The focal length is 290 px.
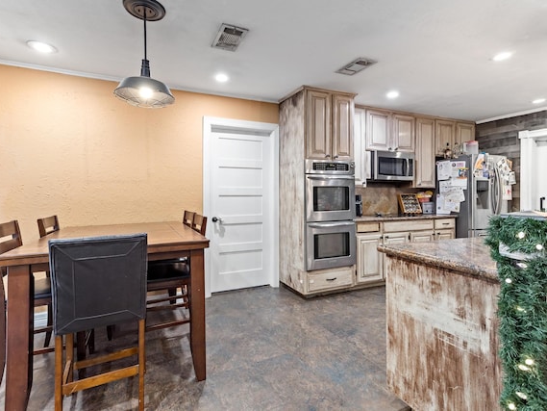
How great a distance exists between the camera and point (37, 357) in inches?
85.8

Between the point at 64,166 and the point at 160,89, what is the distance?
1.65 metres

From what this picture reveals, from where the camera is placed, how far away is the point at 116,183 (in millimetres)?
3037

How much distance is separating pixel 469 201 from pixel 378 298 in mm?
2006

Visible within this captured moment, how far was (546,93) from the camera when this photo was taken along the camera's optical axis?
3.57 m

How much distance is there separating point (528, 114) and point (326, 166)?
10.9 ft

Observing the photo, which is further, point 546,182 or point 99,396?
point 546,182

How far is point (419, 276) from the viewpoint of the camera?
147cm

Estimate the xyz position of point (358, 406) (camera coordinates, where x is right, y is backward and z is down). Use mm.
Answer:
(490, -1677, 1163)

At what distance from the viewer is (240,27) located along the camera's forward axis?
211 cm

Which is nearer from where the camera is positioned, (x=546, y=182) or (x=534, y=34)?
(x=534, y=34)

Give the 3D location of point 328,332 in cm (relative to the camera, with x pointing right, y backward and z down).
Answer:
(49, -258, 113)

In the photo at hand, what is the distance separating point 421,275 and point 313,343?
1.29 m

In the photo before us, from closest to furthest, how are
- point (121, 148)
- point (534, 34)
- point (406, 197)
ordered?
point (534, 34) → point (121, 148) → point (406, 197)

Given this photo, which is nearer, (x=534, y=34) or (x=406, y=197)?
(x=534, y=34)

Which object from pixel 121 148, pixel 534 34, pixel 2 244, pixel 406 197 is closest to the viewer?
pixel 2 244

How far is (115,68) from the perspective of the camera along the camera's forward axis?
2767 millimetres

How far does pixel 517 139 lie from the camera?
436cm

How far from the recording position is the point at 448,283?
1.33 metres

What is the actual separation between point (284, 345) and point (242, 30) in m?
2.47

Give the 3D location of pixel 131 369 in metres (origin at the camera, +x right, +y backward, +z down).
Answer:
(-0.79, -1.60, 0.91)

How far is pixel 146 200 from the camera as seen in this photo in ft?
10.4

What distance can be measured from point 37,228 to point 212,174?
1820 mm
